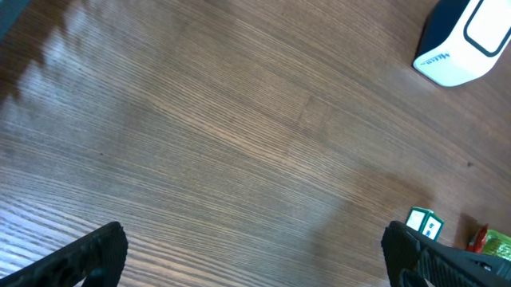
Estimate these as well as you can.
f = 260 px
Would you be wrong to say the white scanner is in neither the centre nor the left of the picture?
No.
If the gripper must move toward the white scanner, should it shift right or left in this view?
Right.
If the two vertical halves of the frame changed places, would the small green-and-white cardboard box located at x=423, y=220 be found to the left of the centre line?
Yes.
